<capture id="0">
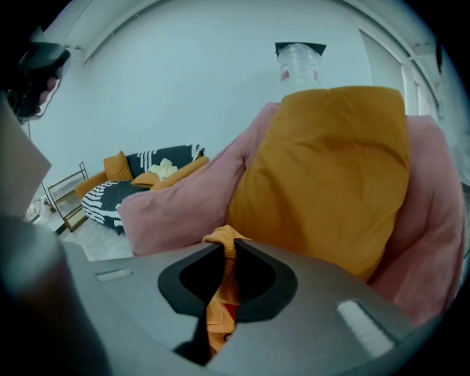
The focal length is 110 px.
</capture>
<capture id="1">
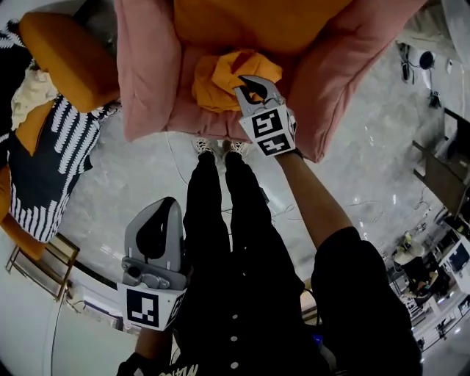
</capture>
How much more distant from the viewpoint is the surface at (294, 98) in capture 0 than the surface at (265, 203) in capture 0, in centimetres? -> 4.8 centimetres
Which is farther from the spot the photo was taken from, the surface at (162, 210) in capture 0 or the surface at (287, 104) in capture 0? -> the surface at (287, 104) in capture 0
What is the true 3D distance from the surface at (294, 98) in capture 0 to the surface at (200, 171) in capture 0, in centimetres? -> 37.9 centimetres
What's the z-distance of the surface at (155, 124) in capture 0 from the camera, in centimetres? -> 90.6 centimetres
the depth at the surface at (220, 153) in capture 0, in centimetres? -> 37.5 centimetres
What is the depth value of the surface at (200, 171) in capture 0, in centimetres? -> 34.5 centimetres
